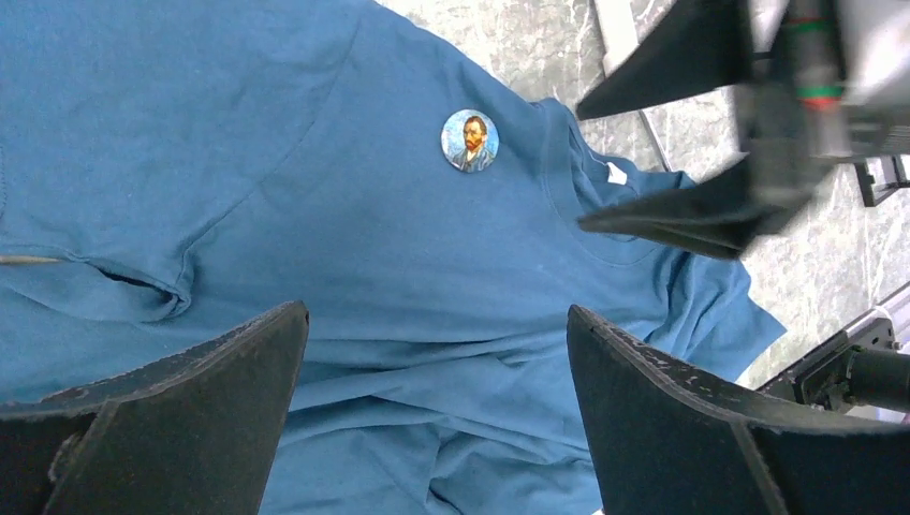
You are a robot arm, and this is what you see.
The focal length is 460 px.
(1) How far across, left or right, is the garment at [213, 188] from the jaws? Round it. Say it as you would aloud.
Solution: Thirteen centimetres left.
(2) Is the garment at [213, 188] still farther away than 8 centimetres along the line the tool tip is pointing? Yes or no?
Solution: Yes.
